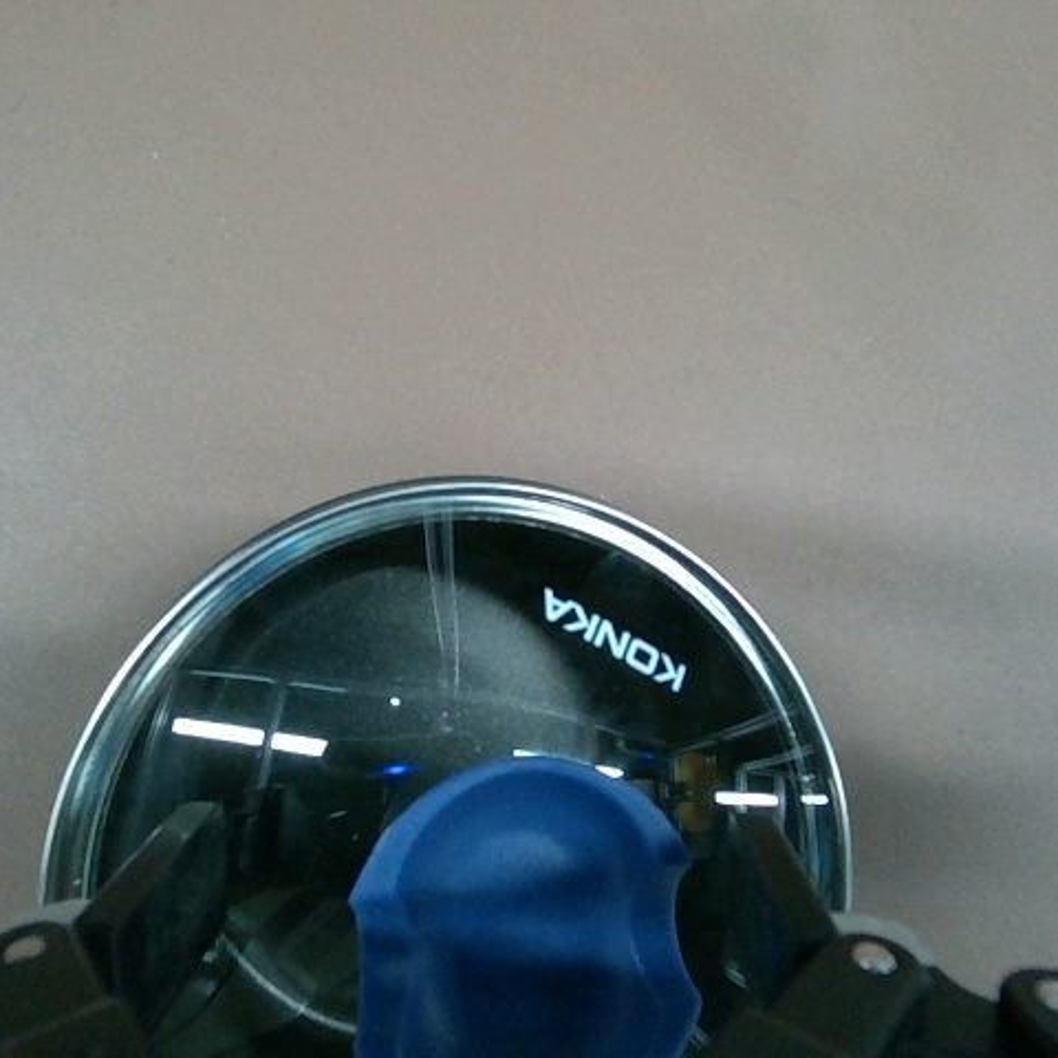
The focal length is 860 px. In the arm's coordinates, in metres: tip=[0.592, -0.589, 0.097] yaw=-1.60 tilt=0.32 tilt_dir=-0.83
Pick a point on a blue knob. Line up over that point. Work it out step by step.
Blue knob: at (525, 904)
Where the gripper would land: (477, 861)
Offset right in the image ≈ 0.005 m
Offset up in the image ≈ -0.003 m
Image right, in the arm's axes = (cos(yaw), sin(yaw)) = (cos(-1.60), sin(-1.60)) = (-0.029, -1.000)
Image up, in the arm's axes = (-sin(yaw), cos(yaw)) = (1.000, -0.029)
Move = offset right * image right + offset up * image up = 0.005 * (-0.029, -1.000) + (-0.003) * (1.000, -0.029) = (-0.003, -0.005) m
Goal = tip + move = (0.592, -0.589) + (-0.003, -0.005) = (0.589, -0.594) m
Length of the move = sqrt((-0.003)^2 + (-0.005)^2) = 0.006 m
Lined up before the move (within 0.02 m)? 0.006 < 0.02, so yes
